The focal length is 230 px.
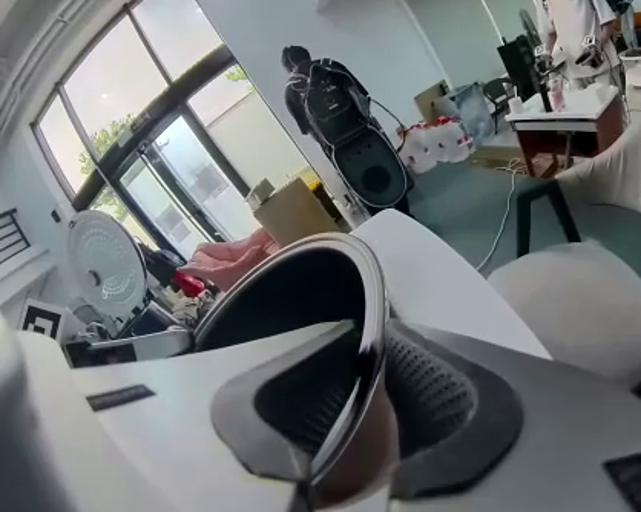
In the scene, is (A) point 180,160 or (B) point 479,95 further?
(A) point 180,160

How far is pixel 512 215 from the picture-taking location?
43.45 inches

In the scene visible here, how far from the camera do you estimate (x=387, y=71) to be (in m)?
2.315

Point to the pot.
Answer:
(293, 316)

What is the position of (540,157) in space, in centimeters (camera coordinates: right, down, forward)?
(158.1, -66.3, 110.2)

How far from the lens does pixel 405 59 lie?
7.338 feet

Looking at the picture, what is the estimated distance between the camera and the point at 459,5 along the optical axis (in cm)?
180.5

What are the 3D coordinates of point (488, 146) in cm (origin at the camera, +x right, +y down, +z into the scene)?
(189.5, -121.0, 199.3)

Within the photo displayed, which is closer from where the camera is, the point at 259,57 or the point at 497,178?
the point at 497,178

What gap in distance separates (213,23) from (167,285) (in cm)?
342.1

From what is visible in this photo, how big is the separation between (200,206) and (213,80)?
5.653 feet

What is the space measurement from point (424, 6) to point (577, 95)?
9.907 feet

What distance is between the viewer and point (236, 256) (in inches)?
90.23

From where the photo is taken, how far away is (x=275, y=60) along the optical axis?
7.309 feet

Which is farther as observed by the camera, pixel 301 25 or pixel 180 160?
pixel 180 160

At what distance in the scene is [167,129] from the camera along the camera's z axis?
2722mm

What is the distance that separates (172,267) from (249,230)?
118.2 cm

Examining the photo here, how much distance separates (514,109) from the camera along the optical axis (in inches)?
35.79
